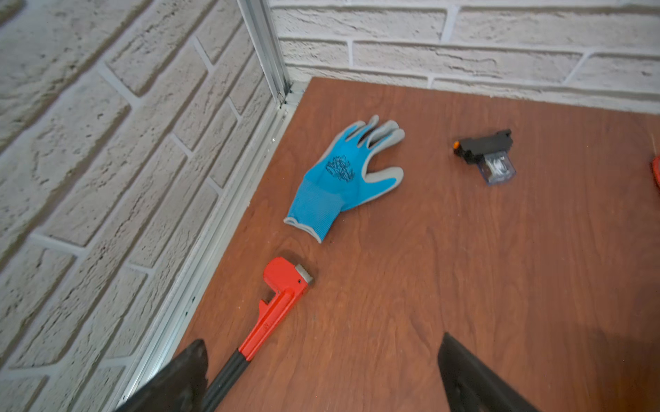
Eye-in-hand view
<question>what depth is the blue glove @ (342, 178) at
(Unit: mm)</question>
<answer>Its depth is about 354 mm.</answer>
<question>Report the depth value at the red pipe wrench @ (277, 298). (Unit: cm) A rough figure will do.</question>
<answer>It's roughly 28 cm from the lens.</answer>
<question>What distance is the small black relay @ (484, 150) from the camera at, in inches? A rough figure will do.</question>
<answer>13 in or so.</answer>
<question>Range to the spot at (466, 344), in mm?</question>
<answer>Approximately 254 mm.</answer>
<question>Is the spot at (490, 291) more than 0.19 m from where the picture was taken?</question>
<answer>Yes.</answer>
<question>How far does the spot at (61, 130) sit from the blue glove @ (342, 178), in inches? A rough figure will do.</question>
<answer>About 12 in apart.</answer>
